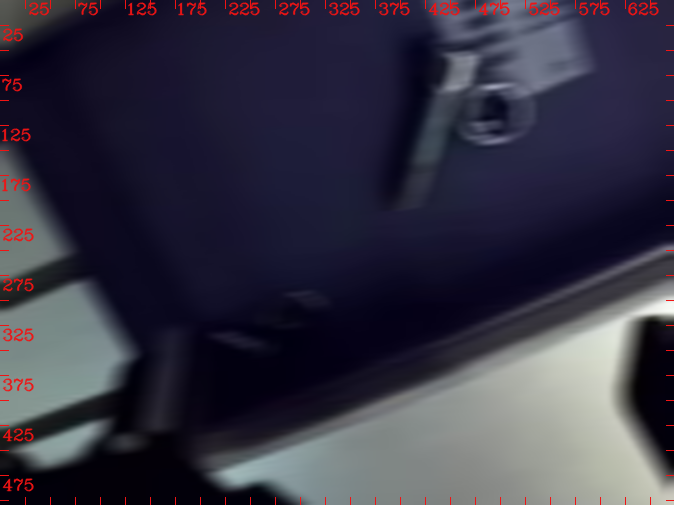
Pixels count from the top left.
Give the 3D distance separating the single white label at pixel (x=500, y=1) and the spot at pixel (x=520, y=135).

4.0 cm

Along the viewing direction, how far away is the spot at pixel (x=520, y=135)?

25.5 cm

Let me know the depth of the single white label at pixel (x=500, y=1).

23.7 cm

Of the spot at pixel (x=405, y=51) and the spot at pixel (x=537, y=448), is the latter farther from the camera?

yes

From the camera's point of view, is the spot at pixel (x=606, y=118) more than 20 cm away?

yes

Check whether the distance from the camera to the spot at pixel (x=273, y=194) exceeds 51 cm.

no

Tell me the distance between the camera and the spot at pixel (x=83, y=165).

23.9 cm

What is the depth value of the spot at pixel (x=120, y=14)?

23.0 cm

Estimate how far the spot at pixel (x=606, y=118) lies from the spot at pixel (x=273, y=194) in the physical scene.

10.2 cm

